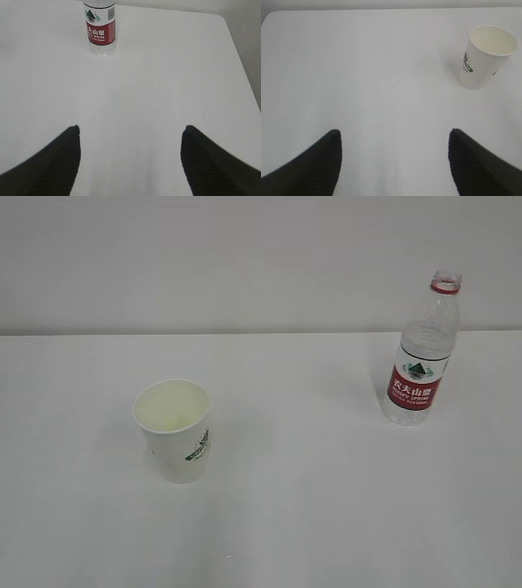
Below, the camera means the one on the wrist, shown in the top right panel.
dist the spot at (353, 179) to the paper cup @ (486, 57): 30.5 centimeters.
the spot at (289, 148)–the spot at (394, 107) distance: 20.3 centimeters.
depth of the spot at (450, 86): 44.7 centimeters.
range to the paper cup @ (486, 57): 35.6 centimeters.
